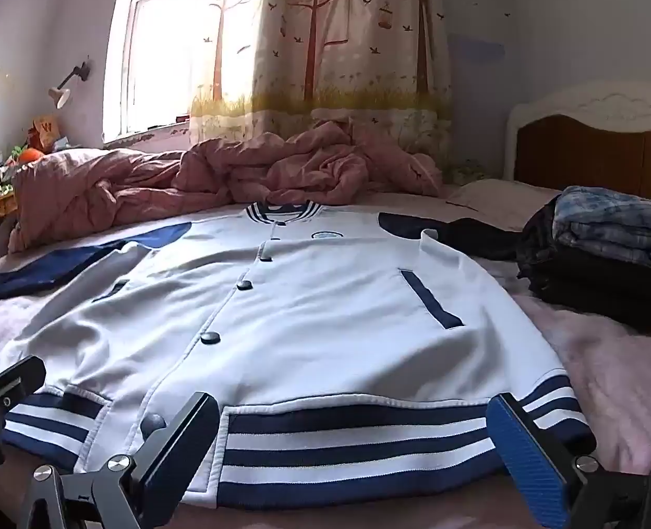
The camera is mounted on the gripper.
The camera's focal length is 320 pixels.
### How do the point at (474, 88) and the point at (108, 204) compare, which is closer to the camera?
Should be the point at (108, 204).

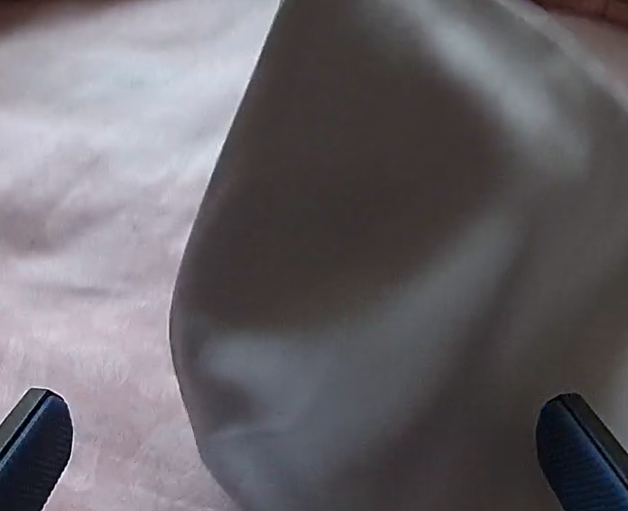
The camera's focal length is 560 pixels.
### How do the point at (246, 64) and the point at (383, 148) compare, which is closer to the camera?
Should be the point at (383, 148).

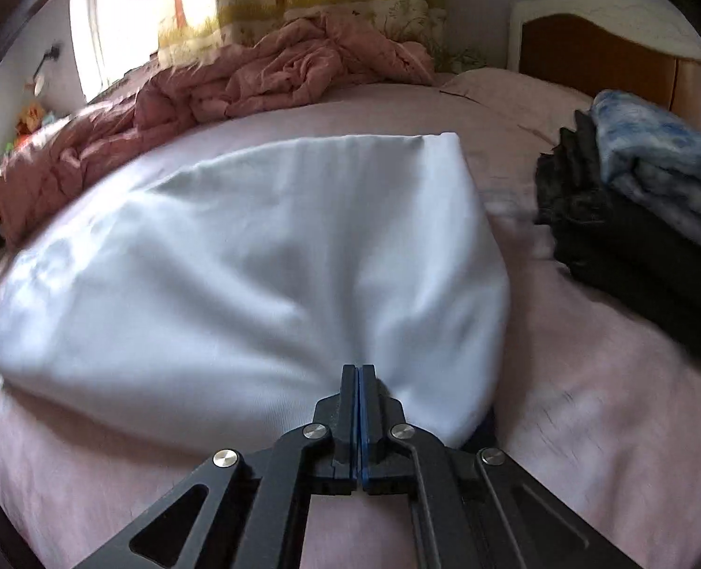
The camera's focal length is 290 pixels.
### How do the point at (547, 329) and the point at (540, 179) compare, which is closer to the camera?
Should be the point at (547, 329).

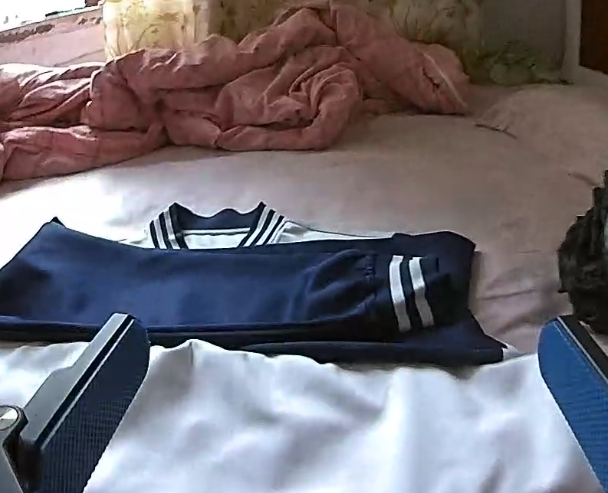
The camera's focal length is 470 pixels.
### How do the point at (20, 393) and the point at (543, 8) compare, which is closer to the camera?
Should be the point at (20, 393).

